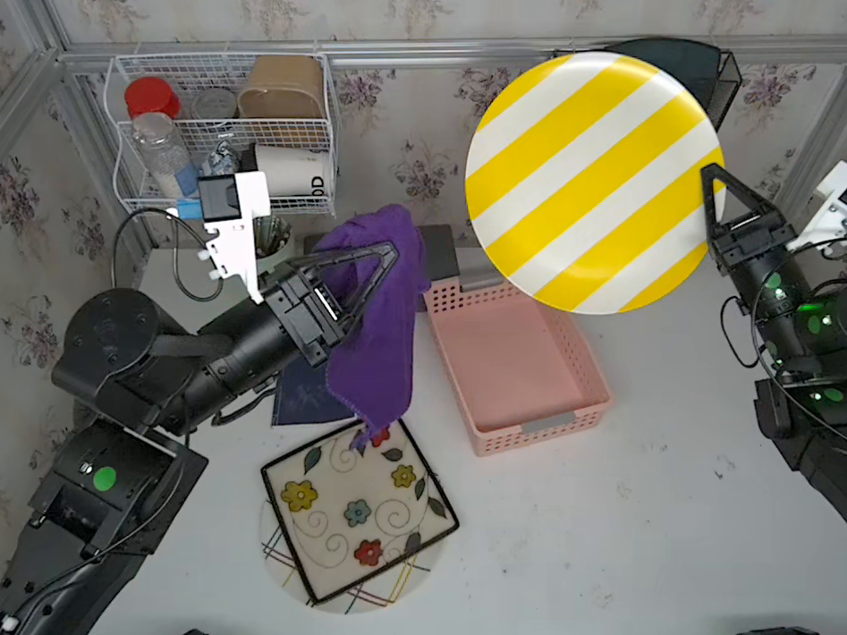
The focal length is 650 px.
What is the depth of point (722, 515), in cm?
93.3
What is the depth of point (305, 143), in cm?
97.2
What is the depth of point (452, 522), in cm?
86.6
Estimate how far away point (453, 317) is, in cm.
110.3
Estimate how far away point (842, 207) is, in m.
0.579
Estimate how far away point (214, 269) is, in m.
0.457
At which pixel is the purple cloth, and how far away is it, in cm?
(385, 335), 50.7 cm
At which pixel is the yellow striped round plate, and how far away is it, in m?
(587, 177), 0.638 m
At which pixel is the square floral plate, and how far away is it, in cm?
(347, 515), 87.8 cm
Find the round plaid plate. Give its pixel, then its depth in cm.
(394, 582), 83.3 cm
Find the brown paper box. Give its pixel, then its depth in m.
(279, 87), 0.895 m
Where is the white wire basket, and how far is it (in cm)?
(181, 116), 98.1 cm
